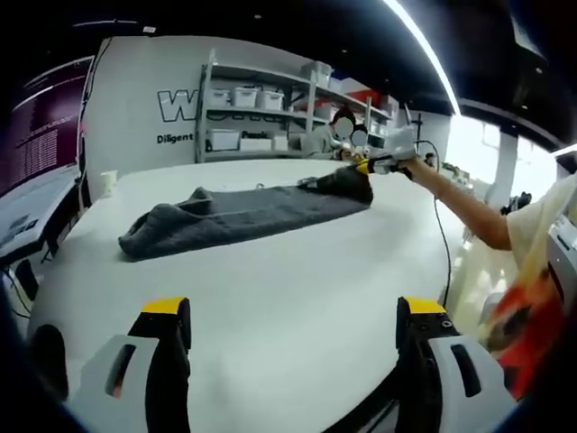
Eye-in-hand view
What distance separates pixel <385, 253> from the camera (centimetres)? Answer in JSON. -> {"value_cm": 30.0}
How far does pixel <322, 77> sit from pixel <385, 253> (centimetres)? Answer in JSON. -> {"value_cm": 311.1}
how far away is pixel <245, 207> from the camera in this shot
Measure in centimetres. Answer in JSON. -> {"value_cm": 41.7}
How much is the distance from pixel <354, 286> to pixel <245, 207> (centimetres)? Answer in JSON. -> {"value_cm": 28.8}
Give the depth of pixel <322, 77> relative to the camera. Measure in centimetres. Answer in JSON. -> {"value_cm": 241.8}
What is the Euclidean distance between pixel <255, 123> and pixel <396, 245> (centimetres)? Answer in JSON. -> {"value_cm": 294.7}
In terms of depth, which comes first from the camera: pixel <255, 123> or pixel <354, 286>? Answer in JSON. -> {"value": "pixel <354, 286>"}
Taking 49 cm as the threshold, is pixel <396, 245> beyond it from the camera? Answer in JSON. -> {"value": false}
